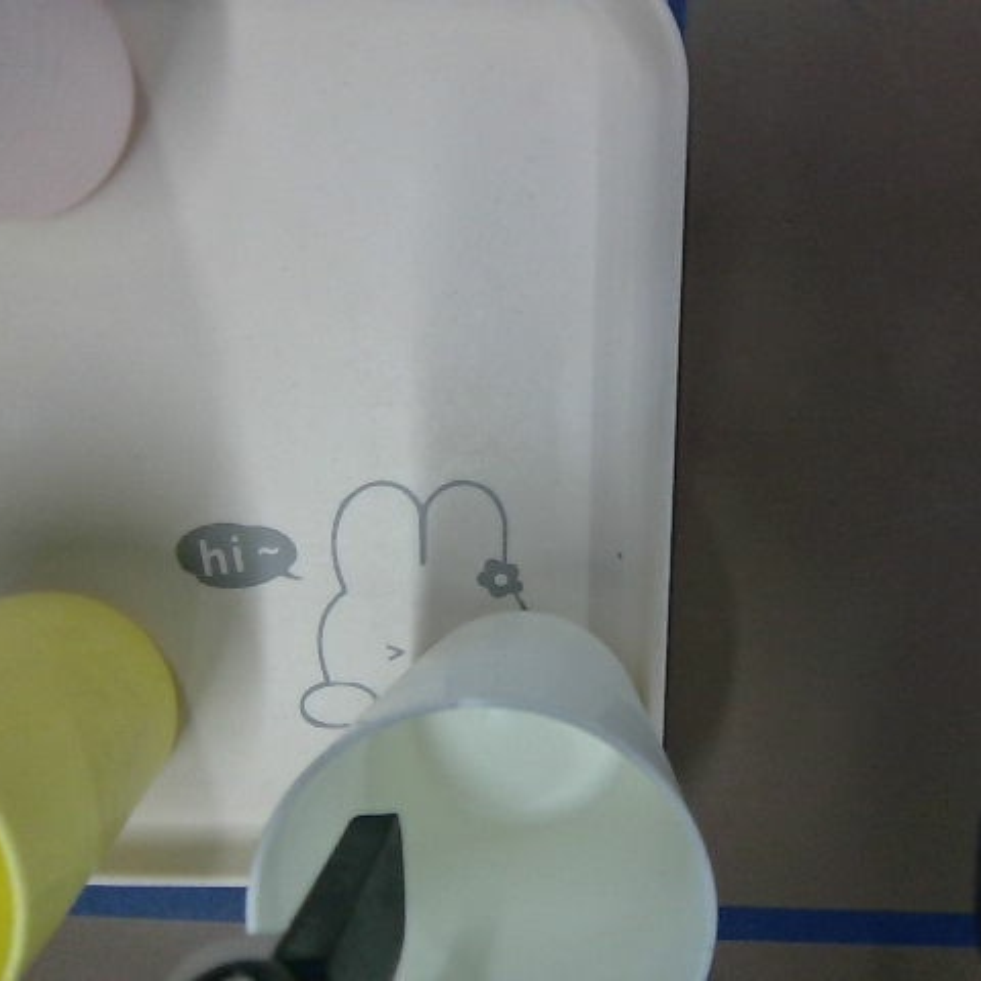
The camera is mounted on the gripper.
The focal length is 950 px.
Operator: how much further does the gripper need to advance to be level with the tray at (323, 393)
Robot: 5.8 centimeters
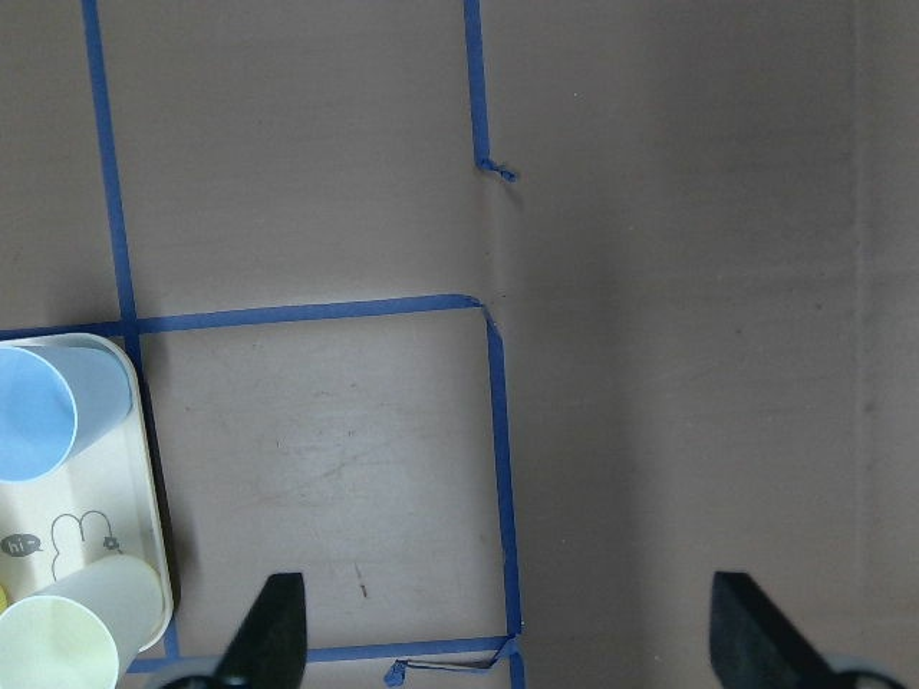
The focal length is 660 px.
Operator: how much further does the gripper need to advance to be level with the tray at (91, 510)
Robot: 28.8 centimeters
